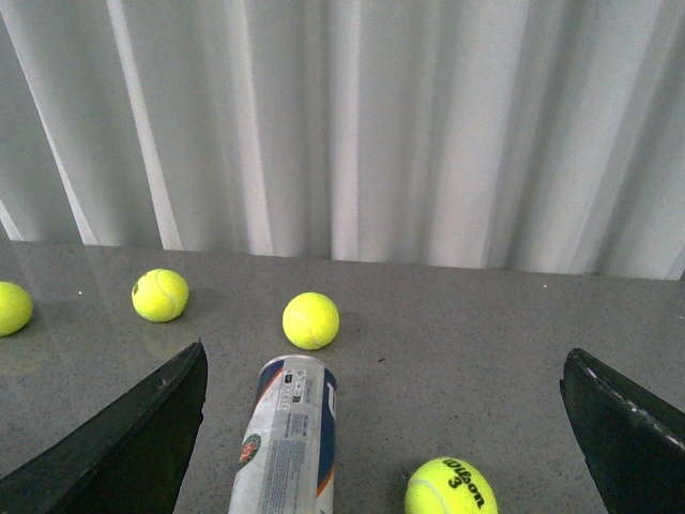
Q: To bring the tennis ball located at (445, 486) horizontally closer to the can located at (284, 477), is moving it leftward in the image the wrong way?
A: No
Q: A pointer held at the can located at (284, 477) should indicate the tennis ball located at (445, 486). Which way in the image does it aim horizontally, left or right?
A: Right
